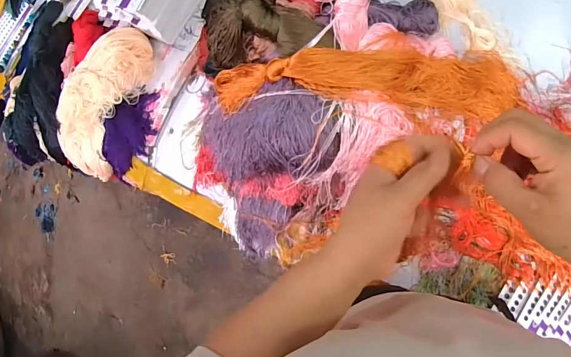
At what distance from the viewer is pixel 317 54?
59.1 centimetres

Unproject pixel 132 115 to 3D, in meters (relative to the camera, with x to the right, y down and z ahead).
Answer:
(-0.355, -0.143, 0.812)

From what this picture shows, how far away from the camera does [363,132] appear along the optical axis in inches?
23.99

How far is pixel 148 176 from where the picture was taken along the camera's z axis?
80.2 cm

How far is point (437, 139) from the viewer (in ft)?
0.958

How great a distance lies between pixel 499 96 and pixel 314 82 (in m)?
0.344

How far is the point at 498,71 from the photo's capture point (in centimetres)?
64.9

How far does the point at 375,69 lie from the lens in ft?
1.982

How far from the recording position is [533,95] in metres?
0.648

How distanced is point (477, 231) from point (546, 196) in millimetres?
440

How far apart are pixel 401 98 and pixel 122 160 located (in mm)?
603

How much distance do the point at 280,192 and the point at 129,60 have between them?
1.533 feet

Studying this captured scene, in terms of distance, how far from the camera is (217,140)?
68.9 centimetres

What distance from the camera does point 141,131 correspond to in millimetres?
811

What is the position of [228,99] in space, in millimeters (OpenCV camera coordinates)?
(-107, -139, 674)

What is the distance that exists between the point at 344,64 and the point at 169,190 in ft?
1.474

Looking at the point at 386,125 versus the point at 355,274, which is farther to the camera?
the point at 386,125

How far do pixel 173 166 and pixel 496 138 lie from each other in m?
0.687

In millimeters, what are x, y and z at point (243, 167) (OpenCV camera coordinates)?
(-73, -19, 658)
